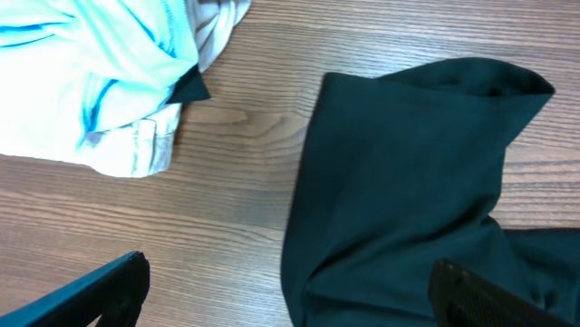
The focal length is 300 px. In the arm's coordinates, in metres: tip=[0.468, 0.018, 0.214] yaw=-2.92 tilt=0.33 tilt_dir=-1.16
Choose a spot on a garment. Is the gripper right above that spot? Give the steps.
Garment: pixel (413, 128)
Where the gripper would land: (304, 169)
Gap right in the picture ≈ 0.109 m
Gap up in the picture ≈ 0.044 m
Picture right, in the arm's axes = (cos(yaw), sin(yaw)) = (cos(-2.92), sin(-2.92)) = (-0.976, -0.220)
Picture up, in the arm's axes = (-sin(yaw), cos(yaw)) = (0.220, -0.976)
Move = gap right × picture right + gap up × picture up = 0.109 × (-0.976, -0.220) + 0.044 × (0.220, -0.976) = (-0.097, -0.067) m
New position = tip + move = (0.468, 0.018) + (-0.097, -0.067) = (0.371, -0.049) m
Length of the move = √((-0.097)² + (-0.067)²) = 0.118 m
Lined up (within 0.02 m)? 0.118 ≥ 0.02, so no
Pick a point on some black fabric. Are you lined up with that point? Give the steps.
Black fabric: pixel (190, 91)
Where the gripper would land: (304, 169)
Gap right in the picture ≈ -0.092 m
Gap up in the picture ≈ 0.073 m
Picture right, in the arm's axes = (cos(yaw), sin(yaw)) = (cos(-2.92), sin(-2.92)) = (-0.976, -0.220)
Picture up, in the arm's axes = (-sin(yaw), cos(yaw)) = (0.220, -0.976)
Move = gap right × picture right + gap up × picture up = -0.092 × (-0.976, -0.220) + 0.073 × (0.220, -0.976) = (0.106, -0.051) m
New position = tip + move = (0.468, 0.018) + (0.106, -0.051) = (0.574, -0.033) m
Length of the move = √(0.106² + (-0.051)²) = 0.118 m
Lined up (within 0.02 m)? 0.118 ≥ 0.02, so no
